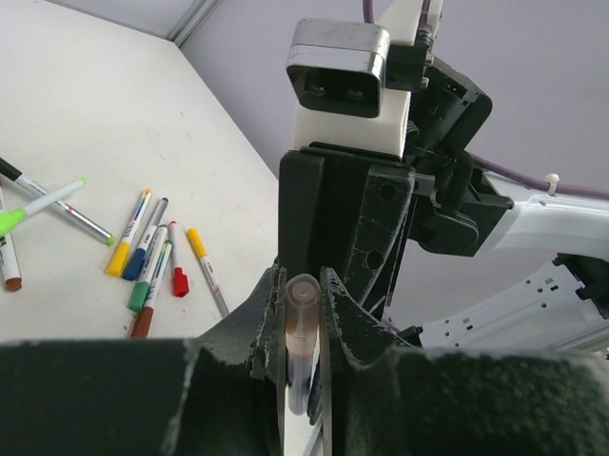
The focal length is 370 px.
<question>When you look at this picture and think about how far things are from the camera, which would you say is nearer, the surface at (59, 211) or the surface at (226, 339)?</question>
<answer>the surface at (226, 339)</answer>
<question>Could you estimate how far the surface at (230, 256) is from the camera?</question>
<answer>527 mm</answer>
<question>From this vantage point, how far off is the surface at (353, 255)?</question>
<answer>183 mm</answer>
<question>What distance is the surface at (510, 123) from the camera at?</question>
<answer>659 mm</answer>
